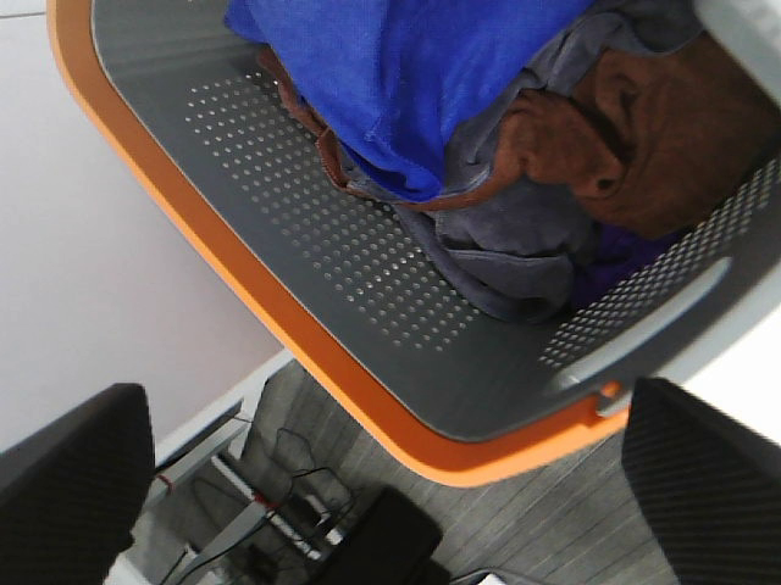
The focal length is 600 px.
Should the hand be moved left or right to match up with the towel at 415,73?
right
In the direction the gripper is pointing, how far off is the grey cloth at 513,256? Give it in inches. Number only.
9.9
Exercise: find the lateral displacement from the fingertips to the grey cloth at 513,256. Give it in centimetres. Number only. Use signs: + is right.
+8.1
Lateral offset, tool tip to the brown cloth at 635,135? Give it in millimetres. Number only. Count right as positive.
+135
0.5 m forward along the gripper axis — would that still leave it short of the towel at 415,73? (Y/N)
N.
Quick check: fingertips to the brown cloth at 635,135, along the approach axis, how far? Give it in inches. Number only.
8.8
